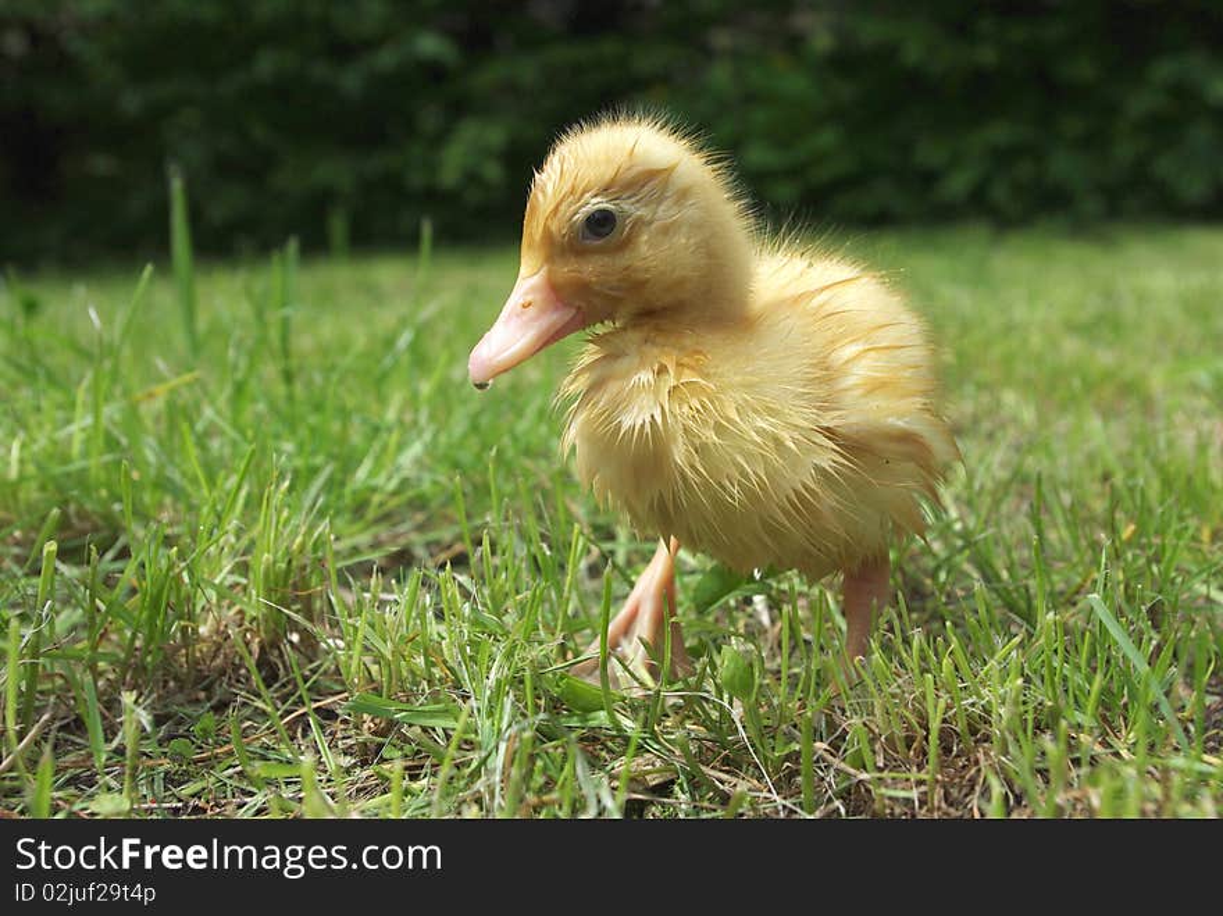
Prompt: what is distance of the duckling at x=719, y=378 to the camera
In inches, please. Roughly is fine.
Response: about 12 in

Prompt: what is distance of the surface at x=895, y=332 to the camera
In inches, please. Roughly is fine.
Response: about 13 in

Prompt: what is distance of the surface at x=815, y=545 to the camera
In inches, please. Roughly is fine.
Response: about 12 in

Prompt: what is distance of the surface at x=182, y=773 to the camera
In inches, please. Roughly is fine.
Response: about 12 in

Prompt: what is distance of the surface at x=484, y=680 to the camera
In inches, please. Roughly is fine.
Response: about 12 in

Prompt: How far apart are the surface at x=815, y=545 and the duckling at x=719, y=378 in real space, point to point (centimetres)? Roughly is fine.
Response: about 4 cm

